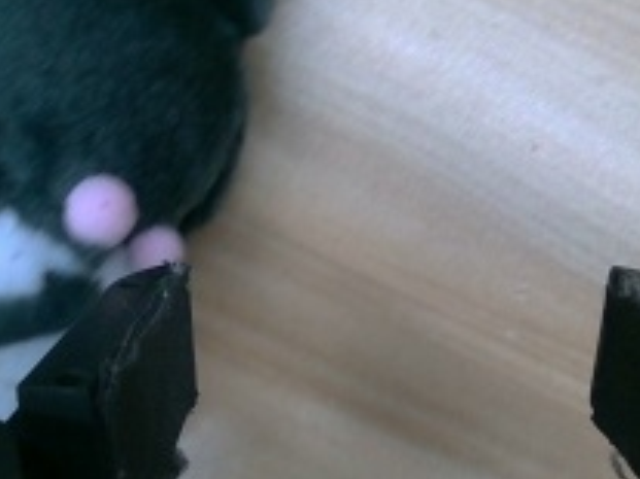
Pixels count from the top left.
Query: Checking: how far is the surface at (137, 353) from my camera right now in inches?
Result: 2.9 inches.
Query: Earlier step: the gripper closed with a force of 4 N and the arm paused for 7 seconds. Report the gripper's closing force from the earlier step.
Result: The gripper closed with a force of 4 N.
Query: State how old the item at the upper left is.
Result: Can't tell from the photo
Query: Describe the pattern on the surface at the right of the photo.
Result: Streaky wood grain
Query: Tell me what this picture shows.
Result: A dark, fuzzy plush toy with pink round parts lies on a wood-grain surface, with black gripper fingers at the lower edges.
